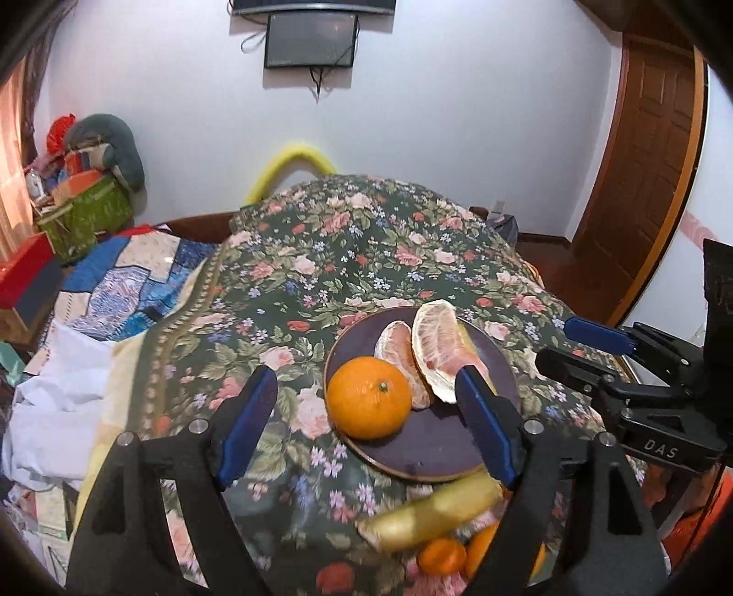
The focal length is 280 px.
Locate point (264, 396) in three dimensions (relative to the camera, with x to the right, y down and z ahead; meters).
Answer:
(-0.039, 0.039, 0.098)

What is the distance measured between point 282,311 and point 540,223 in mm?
2143

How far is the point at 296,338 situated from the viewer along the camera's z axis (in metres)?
0.298

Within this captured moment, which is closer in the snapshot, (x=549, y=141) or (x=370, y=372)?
(x=370, y=372)

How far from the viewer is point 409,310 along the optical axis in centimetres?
32.2

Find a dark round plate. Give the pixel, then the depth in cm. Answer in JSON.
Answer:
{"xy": [426, 447], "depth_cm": 21.6}

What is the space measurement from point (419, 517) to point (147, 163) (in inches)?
67.10

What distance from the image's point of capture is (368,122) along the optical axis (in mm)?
1198

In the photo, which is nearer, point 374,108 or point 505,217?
point 374,108

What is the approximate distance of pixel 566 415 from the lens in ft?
0.770

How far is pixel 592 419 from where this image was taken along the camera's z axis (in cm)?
23.4

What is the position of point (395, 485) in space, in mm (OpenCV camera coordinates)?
(23, 153, 189)

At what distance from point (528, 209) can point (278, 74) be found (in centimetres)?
179.0

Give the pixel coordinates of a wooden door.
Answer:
[642, 174]

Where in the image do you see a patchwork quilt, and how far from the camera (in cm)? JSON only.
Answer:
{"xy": [133, 280], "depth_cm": 57.8}

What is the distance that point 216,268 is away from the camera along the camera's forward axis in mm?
470

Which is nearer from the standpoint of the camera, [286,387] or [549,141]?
[286,387]

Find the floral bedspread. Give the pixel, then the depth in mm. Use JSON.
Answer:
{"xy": [358, 257], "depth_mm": 458}

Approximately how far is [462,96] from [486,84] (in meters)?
0.176

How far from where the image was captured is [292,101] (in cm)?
105.5

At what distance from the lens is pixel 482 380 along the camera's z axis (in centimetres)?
9.9
